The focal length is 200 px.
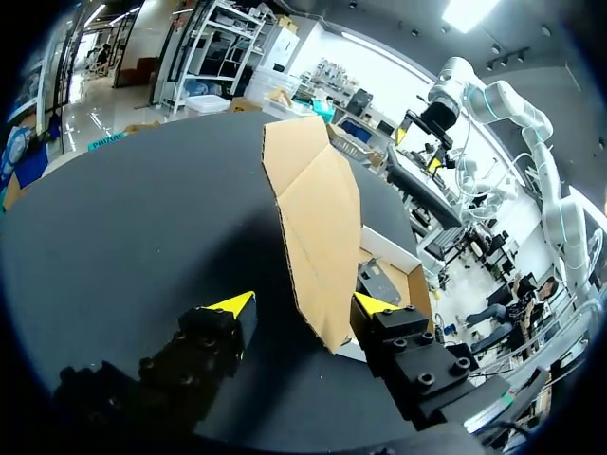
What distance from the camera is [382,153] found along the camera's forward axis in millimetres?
4206

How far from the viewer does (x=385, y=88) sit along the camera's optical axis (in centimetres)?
368.4

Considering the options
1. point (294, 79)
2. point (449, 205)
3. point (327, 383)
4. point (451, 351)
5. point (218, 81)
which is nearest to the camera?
point (327, 383)

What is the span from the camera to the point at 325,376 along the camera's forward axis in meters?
0.151

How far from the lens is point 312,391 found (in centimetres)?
13.5

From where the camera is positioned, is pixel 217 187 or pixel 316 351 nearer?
pixel 316 351

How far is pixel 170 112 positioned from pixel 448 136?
10.293 feet

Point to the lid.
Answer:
(313, 209)

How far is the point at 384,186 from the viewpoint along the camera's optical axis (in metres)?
0.675

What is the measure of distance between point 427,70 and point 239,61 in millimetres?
3903

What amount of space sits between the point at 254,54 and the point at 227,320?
4.293 metres

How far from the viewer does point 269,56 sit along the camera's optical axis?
284.8 cm

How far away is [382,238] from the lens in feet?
1.013

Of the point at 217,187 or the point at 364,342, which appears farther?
the point at 217,187

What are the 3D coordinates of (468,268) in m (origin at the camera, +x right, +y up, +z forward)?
(3.196, -0.908, 2.898)

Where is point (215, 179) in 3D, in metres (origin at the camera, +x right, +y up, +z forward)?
(-0.142, 0.068, 0.290)

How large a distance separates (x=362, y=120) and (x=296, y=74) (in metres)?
2.048

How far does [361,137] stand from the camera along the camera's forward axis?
4.169 metres
